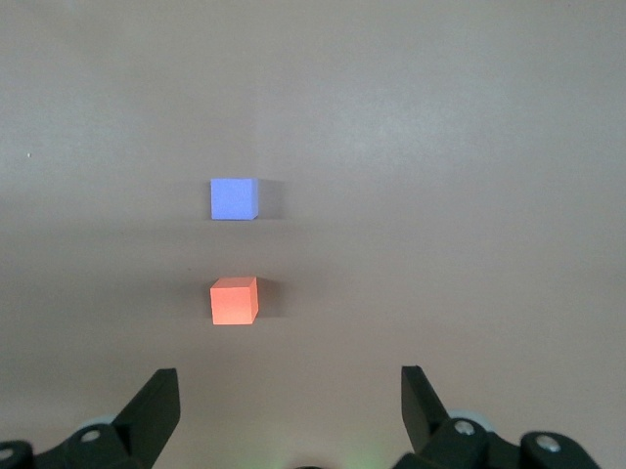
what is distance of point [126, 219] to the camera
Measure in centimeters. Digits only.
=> 62.3
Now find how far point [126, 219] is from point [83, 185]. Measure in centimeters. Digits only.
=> 8.7
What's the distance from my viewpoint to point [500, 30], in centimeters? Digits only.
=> 56.2
